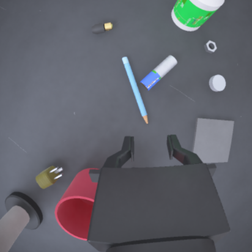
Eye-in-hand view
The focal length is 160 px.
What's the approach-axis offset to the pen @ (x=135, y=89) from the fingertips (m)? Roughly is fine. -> ~0.09 m.
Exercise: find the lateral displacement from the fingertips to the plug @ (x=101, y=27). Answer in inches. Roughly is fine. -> Left by 3 in.
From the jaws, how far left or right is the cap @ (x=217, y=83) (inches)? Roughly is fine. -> Right by 5 in.
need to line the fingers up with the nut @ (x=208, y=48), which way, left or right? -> Right.
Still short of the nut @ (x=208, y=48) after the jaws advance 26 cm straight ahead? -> No.
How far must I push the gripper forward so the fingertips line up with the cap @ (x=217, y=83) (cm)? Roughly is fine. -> ~10 cm.
